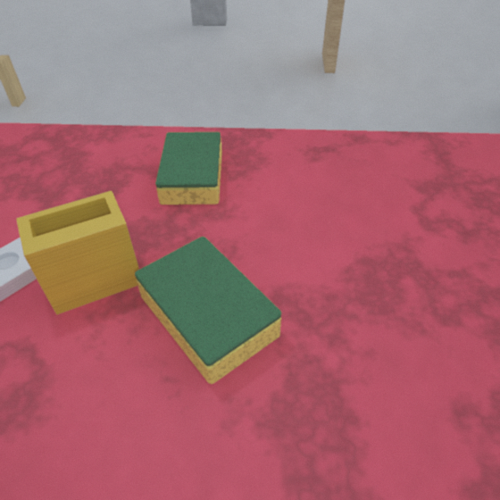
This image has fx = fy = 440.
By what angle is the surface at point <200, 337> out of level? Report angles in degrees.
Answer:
0 deg
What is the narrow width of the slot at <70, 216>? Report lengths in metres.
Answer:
0.02m
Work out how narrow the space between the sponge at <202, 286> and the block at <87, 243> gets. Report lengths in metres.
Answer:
0.01m
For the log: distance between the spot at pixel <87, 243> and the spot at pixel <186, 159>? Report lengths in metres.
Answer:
0.17m
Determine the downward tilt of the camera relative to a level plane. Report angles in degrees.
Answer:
47 deg
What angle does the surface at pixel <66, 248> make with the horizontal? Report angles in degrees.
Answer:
90 deg
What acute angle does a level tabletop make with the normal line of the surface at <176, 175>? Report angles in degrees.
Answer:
90 deg
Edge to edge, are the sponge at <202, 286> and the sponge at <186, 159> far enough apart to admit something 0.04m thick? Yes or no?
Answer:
yes
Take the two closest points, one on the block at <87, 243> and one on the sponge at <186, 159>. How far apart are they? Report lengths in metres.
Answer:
0.07m
